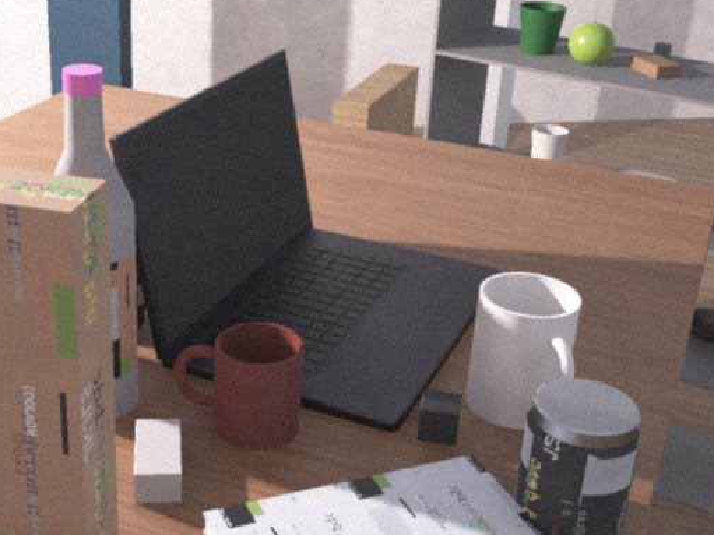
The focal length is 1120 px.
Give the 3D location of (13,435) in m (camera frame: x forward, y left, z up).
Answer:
(0.706, 0.222, -0.108)

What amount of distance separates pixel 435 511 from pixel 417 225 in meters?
0.58

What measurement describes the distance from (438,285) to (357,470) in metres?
0.34

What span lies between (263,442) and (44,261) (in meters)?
0.34

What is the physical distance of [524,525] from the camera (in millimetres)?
843

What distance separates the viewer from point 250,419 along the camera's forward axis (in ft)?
3.01

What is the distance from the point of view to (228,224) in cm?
113.8

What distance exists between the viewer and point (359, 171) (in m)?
1.54

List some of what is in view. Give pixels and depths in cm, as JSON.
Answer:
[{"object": "laptop", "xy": [273, 259], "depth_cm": 123.2}, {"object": "mug", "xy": [520, 344], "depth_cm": 95.5}]

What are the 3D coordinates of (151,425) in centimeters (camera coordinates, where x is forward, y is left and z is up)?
(90.3, 16.7, -12.9)

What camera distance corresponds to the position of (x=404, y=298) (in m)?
1.18

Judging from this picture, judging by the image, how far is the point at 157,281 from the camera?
1.02 metres

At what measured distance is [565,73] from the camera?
1.96 m

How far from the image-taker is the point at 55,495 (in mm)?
721
